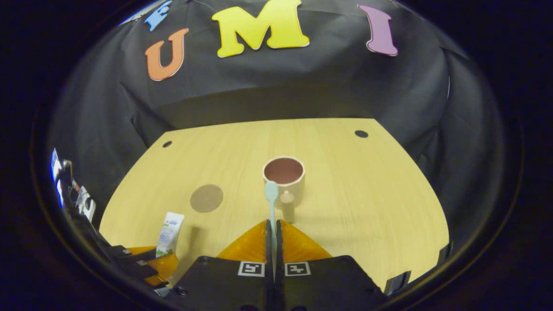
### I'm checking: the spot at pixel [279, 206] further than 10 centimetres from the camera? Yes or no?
yes

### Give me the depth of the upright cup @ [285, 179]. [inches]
12.7 inches

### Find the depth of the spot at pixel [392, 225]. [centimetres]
22.2 centimetres

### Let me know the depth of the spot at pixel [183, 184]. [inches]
14.9 inches

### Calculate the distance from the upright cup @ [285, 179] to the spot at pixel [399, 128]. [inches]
25.5 inches

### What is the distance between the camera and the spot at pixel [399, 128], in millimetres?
545 millimetres

